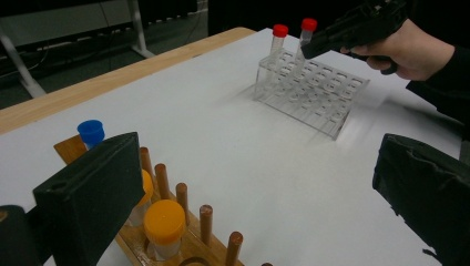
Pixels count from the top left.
Looking at this photo, is the blue-capped tube at (92, 132) or the spot at pixel (144, 24) farther from where the picture was taken? the spot at pixel (144, 24)
Looking at this photo, is the spot at pixel (165, 173) or the spot at pixel (298, 172) farther from where the picture was taken? the spot at pixel (298, 172)
Looking at this photo, is the spot at pixel (445, 46) or the spot at pixel (137, 51) farther from where the picture was taken? the spot at pixel (137, 51)
Looking at this photo, is the spot at pixel (228, 122) or the spot at pixel (231, 16) farther from where the picture was taken? the spot at pixel (231, 16)
